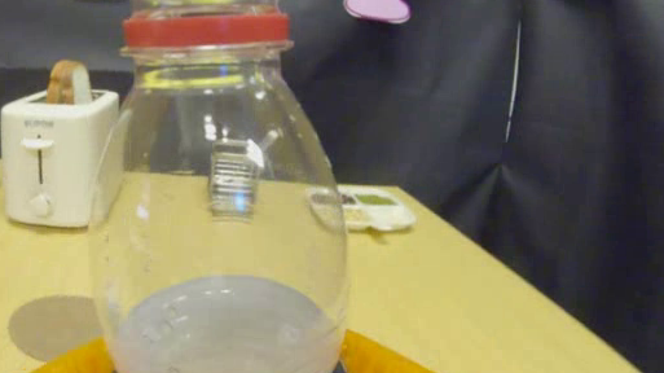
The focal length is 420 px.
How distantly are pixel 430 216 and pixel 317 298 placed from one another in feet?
2.062

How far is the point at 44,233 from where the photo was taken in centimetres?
39.1

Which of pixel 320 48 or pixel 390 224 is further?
pixel 320 48

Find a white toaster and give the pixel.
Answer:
[57, 156]

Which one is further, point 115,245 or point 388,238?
point 388,238

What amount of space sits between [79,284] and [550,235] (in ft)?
3.175

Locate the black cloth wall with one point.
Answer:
[627, 74]

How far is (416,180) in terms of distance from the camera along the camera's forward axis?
3.216ft

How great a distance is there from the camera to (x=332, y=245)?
0.313 feet

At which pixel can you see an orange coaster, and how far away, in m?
[51,328], 0.258 m

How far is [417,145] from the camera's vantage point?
3.130 ft

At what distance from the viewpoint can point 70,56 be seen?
2.147 feet

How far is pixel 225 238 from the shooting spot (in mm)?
79

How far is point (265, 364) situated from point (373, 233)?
1.659ft

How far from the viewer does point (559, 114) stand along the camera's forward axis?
0.908 meters

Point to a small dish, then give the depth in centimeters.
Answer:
(366, 209), 63.7 centimeters

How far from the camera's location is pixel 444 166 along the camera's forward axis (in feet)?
3.265

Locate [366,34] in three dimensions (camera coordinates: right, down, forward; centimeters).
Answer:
(8.7, -36.1, 84.4)

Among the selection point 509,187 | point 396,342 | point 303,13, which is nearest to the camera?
point 396,342

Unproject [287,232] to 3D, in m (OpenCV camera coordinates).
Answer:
(-0.009, 0.011, 0.085)

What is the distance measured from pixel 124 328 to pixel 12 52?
83.5 cm
